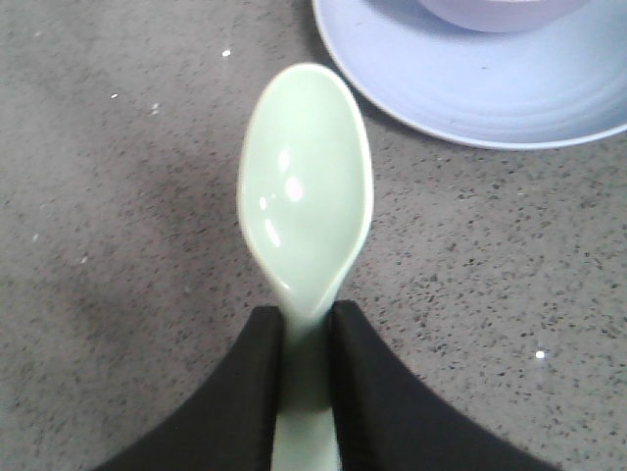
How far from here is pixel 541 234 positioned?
9.76 inches

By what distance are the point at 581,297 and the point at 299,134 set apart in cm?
18.3

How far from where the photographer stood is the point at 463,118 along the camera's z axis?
250 mm

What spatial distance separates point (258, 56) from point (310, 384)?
24.5 cm

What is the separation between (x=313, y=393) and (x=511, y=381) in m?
0.16

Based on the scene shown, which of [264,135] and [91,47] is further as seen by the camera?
[91,47]

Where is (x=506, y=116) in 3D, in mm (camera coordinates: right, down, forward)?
(104, -51, 247)

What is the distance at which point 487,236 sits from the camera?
25.2cm

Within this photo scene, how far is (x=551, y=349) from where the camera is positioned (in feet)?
0.76

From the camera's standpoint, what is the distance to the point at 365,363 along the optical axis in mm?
88

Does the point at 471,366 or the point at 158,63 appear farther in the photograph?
the point at 158,63

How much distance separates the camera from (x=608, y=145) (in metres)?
0.25

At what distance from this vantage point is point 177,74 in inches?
12.50

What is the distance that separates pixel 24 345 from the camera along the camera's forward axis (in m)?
0.28

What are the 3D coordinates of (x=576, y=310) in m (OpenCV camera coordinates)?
(0.132, 0.045, 0.234)

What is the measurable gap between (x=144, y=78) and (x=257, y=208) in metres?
0.23

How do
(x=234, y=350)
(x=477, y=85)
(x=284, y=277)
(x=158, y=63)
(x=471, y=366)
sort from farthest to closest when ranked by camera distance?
(x=158, y=63), (x=477, y=85), (x=471, y=366), (x=284, y=277), (x=234, y=350)

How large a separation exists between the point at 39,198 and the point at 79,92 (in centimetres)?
7.6

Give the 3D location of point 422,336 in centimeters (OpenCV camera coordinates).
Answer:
(6.1, 6.0, 24.4)

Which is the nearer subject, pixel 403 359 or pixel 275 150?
pixel 275 150

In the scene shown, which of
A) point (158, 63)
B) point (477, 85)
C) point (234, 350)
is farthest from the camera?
point (158, 63)

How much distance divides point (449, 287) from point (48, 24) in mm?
327

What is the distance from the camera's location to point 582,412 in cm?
22.2
